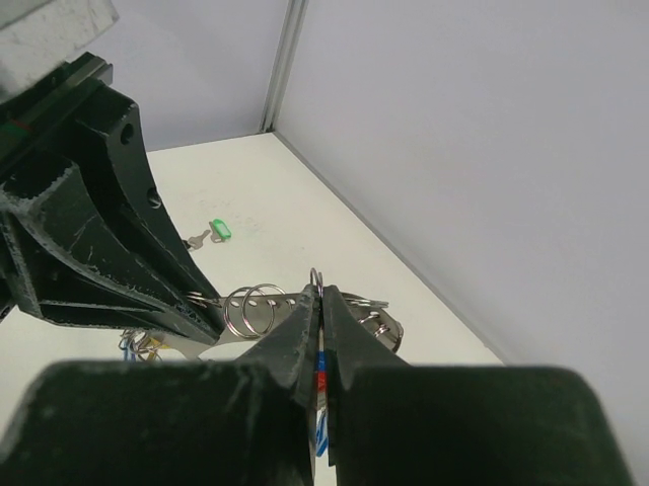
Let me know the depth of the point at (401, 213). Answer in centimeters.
Approximately 82.1 centimeters
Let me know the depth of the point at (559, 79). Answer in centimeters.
Approximately 55.5 centimeters
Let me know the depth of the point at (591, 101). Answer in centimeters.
Approximately 53.6 centimeters
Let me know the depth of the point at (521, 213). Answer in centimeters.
Approximately 64.7 centimeters
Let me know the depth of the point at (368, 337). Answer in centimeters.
Approximately 9.3 centimeters
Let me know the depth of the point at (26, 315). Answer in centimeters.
Approximately 50.4 centimeters
